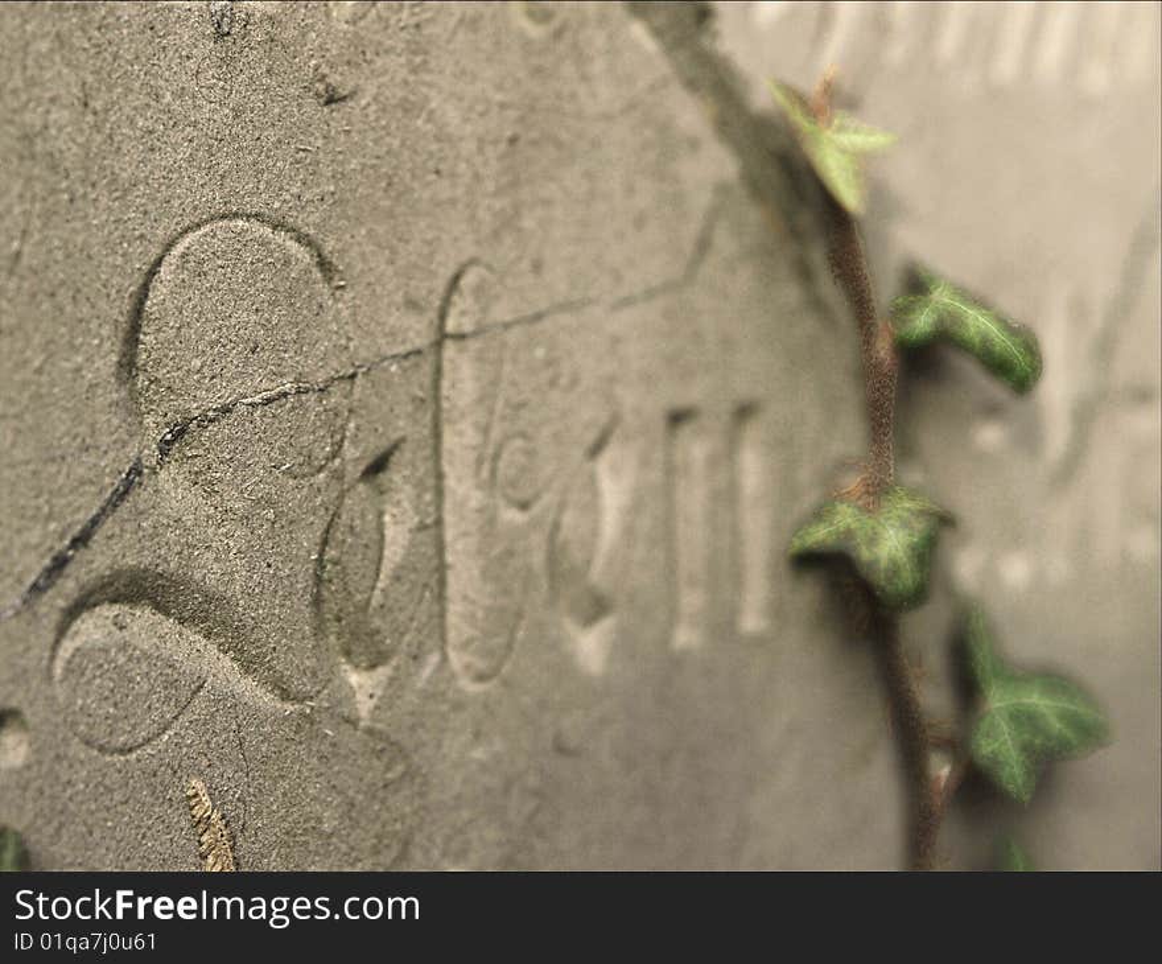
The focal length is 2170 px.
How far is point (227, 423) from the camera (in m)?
0.39
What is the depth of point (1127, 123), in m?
0.49
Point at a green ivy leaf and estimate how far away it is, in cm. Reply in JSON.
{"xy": [1025, 716], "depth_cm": 49.5}
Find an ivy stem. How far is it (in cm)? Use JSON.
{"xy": [872, 494], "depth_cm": 48.1}
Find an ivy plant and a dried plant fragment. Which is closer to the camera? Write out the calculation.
Ivy plant: pixel (910, 520), depth ≈ 47.2 cm
Dried plant fragment: pixel (210, 828), depth ≈ 39.3 cm
Comparison: 39.3 < 47.2
Closer to the camera: dried plant fragment
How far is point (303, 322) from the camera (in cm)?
40.3
